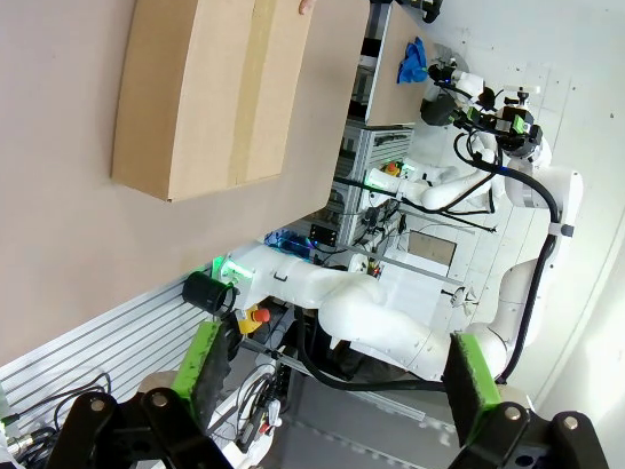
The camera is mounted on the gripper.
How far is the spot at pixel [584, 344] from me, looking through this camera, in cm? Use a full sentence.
Looking through the camera, the spot at pixel [584, 344] is about 278.2 cm away.
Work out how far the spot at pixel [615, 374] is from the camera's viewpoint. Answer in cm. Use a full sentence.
The spot at pixel [615, 374] is at a depth of 227.3 cm.
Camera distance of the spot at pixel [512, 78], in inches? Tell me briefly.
The depth of the spot at pixel [512, 78] is 106.2 in.
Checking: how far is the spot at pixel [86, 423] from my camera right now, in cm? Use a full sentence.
The camera sees the spot at pixel [86, 423] at a depth of 8.5 cm.
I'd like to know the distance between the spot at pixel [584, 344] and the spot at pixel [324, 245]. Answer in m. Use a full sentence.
In the real scene, the spot at pixel [584, 344] and the spot at pixel [324, 245] are separated by 2.400 m, point to point.
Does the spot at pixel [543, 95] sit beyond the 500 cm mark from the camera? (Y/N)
N.
